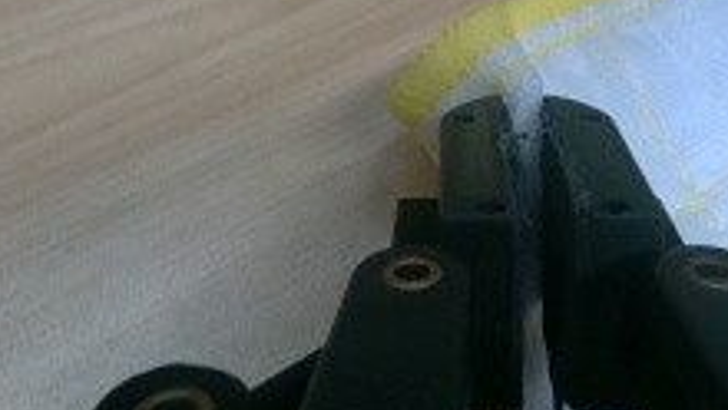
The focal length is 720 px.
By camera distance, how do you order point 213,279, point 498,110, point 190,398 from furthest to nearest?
point 213,279
point 498,110
point 190,398

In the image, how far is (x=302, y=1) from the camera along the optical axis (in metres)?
0.136

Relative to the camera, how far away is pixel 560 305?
8.0 cm

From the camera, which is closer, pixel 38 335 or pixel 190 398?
pixel 190 398

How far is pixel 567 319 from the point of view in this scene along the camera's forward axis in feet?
0.252

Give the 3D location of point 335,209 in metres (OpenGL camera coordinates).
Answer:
(-0.004, -0.001, -0.120)

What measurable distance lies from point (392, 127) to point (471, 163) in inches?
1.60

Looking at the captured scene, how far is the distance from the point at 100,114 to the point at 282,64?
0.104 feet

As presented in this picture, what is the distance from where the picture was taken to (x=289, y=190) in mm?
121

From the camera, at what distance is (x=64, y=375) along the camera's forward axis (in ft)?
0.364

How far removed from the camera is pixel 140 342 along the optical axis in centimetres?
11.3

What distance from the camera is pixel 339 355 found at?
0.207 feet

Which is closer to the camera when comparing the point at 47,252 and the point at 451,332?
the point at 451,332

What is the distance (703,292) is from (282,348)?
0.213ft

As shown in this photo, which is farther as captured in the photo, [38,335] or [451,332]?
[38,335]

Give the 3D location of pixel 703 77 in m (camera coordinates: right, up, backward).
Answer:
(0.057, 0.021, -0.112)

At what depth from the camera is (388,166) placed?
0.400 ft

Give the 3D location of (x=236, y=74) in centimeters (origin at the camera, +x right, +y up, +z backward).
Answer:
(-2.2, 2.4, -13.0)

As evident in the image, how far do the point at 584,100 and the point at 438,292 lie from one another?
2.00 inches

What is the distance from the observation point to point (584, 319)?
76 millimetres

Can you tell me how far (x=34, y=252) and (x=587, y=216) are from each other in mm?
86

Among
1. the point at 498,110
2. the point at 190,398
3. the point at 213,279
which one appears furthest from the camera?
the point at 213,279
